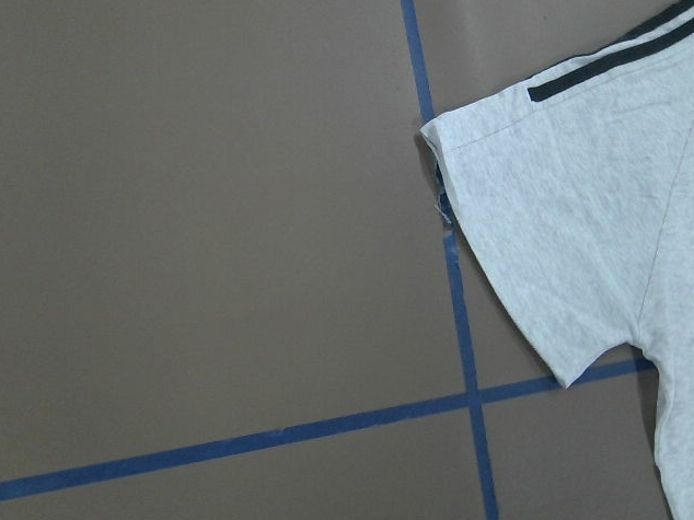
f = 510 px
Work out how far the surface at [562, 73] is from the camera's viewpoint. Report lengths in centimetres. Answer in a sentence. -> The camera is separated from the surface at [562, 73] by 41.1 cm.
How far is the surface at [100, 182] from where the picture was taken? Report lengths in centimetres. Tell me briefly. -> The camera depth at the surface at [100, 182] is 31.7 cm.
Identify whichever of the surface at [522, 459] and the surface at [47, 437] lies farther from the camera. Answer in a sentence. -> In terms of distance to the camera, between the surface at [522, 459] and the surface at [47, 437] the larger belongs to the surface at [522, 459].
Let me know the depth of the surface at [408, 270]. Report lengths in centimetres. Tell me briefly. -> The camera depth at the surface at [408, 270] is 35.6 cm.
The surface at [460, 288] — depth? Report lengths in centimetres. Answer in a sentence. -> The surface at [460, 288] appears at a camera distance of 36.3 cm.
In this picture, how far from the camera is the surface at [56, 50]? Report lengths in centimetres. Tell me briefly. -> The camera depth at the surface at [56, 50] is 32.3 cm.
